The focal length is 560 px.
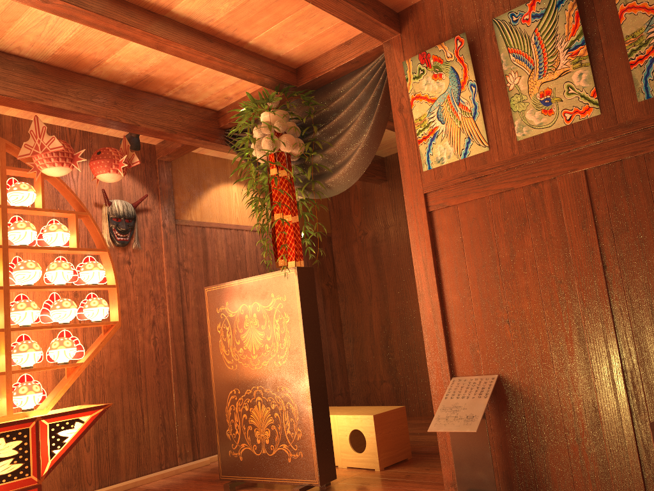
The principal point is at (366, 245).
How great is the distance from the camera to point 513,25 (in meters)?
2.62

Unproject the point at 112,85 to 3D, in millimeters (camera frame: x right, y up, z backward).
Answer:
(-1561, 977, -3463)

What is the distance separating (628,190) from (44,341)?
3.53m

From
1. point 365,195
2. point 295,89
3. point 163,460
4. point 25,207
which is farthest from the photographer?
point 365,195

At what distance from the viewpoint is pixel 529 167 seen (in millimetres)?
2609

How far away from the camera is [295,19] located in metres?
3.04

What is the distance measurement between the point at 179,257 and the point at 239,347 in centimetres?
143

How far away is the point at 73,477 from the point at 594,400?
321cm

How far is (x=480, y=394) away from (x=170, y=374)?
2645 millimetres

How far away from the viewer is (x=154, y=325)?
4.26 metres

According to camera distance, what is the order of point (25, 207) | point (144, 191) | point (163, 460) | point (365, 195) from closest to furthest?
point (25, 207), point (163, 460), point (144, 191), point (365, 195)

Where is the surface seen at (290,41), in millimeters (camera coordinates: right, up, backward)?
(-440, 1178, -3258)

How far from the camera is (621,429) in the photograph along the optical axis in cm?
232

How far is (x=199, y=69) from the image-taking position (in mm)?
3449

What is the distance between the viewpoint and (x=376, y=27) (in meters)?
2.99

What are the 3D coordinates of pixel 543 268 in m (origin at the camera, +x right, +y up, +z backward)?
(0.80, -0.11, -2.56)

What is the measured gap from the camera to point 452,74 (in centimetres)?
283

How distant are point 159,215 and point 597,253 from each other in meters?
3.35

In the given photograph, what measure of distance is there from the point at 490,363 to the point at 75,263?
2.90m

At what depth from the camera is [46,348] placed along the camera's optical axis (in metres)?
3.64

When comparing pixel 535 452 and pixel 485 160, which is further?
pixel 485 160

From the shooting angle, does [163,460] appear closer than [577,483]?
No
